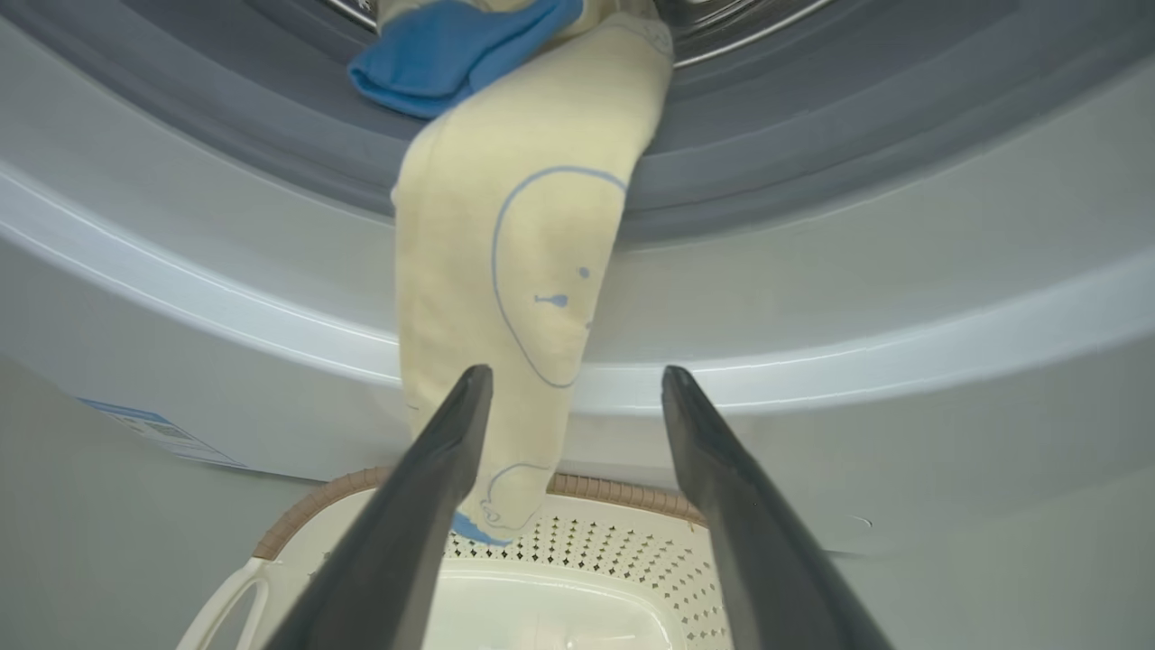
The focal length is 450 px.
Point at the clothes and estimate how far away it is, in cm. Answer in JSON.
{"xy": [505, 297], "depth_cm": 13.2}
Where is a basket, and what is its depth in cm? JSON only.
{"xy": [623, 492], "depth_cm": 26.2}
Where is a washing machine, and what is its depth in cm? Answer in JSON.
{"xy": [856, 297], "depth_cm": 14.5}
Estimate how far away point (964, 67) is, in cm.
9.3
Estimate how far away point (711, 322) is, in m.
0.17
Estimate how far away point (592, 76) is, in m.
0.12
